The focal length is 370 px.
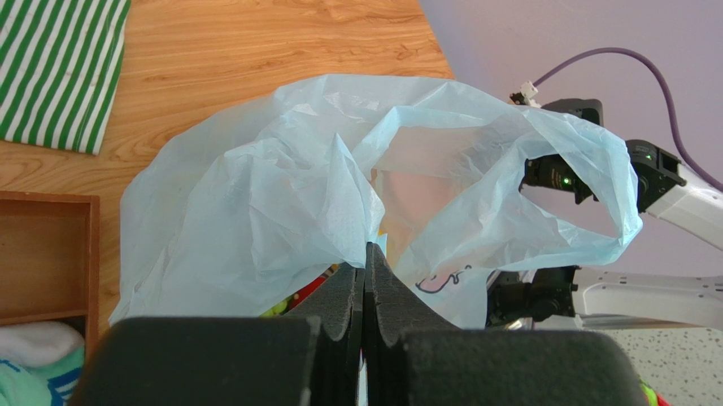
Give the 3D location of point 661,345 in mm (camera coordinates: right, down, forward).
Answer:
(1666, 787, 2053)

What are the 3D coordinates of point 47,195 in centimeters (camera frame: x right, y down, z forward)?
(-24.1, -0.8, 27.3)

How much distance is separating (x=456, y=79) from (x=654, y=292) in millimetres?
580

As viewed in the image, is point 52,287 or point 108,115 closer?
point 52,287

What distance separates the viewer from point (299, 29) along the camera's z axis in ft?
1.825

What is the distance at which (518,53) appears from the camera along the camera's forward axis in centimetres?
77.2

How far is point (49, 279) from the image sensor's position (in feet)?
0.958

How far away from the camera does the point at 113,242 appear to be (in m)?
0.329

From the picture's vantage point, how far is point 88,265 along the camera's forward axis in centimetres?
29.0

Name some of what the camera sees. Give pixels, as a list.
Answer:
- see-through pale-blue plastic bag [254, 195]

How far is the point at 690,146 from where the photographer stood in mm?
660

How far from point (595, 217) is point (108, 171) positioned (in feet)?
2.930

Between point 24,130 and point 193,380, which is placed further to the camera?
point 24,130

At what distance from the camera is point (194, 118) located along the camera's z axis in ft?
1.345

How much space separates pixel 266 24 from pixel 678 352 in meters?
2.630

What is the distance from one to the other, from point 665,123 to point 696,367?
2.103m

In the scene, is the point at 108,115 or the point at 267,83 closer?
the point at 108,115

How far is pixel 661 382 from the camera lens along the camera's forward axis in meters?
2.127
